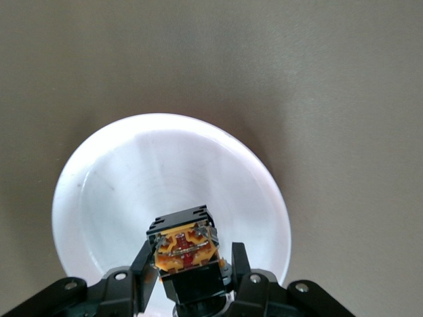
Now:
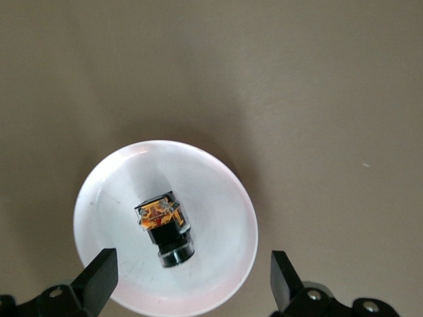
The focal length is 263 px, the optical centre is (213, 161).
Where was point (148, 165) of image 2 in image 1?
[156, 145]
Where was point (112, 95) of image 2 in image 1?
[120, 44]
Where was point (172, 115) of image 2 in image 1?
[198, 81]
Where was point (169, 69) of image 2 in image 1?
[201, 15]
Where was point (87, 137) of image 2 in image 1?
[80, 97]
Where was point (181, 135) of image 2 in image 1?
[206, 110]
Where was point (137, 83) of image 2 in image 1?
[155, 30]
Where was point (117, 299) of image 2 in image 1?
hidden
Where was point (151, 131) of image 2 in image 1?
[166, 100]
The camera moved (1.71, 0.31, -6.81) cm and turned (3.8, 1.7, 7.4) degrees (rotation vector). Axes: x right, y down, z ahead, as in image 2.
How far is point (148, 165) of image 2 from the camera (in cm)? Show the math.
Match in image 1: (156, 145)
Lens distortion: small
Without the rotation = (156, 145) rotated by (-3.8, -1.7, -7.4) degrees = (147, 170)
Parallax in y = 170 − 165 = 5 px, too small to triangulate
Depth ≈ 25.8 cm
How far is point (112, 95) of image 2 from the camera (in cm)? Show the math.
Match in image 1: (120, 44)
Lens distortion: small
Without the rotation = (120, 44) rotated by (-3.8, -1.7, -7.4) degrees = (101, 76)
Parallax in y = 76 − 95 = -19 px
Pixels from centre = 76 − 161 = -85 px
Depth = (focal length × move down − pixels from centre × move ahead) ÷ parallax = (263 × 0.31 − (-85) × (-6.81)) ÷ (-19) = (81.53 − 578.85) ÷ (-19) = -497.32 ÷ (-19) = 26.2 cm
